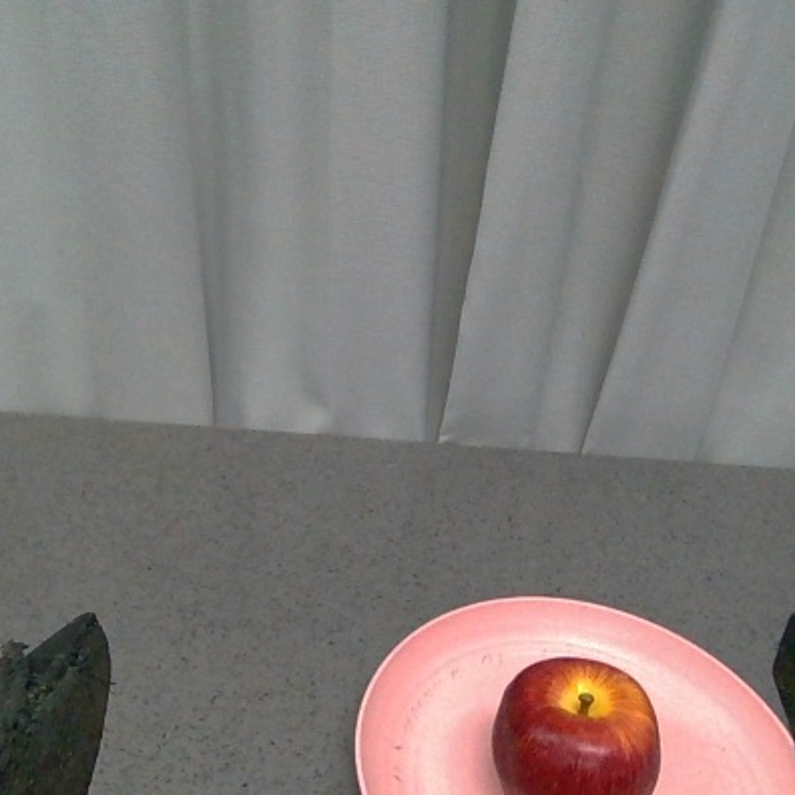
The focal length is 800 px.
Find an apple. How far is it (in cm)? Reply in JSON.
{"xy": [577, 747], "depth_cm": 35.0}
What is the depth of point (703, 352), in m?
0.647
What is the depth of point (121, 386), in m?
0.704
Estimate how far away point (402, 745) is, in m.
0.424
